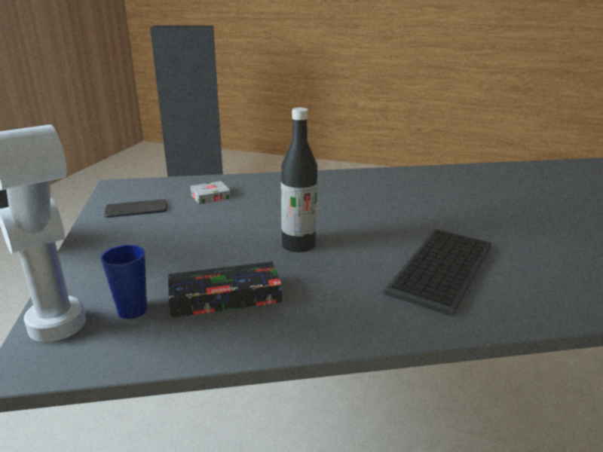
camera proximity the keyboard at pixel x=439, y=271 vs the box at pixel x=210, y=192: The keyboard
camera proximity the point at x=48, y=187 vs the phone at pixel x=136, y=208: The point at x=48, y=187
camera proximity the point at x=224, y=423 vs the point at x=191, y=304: The point at x=191, y=304
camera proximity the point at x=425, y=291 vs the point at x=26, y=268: The point at x=26, y=268
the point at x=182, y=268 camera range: 38.7 inches
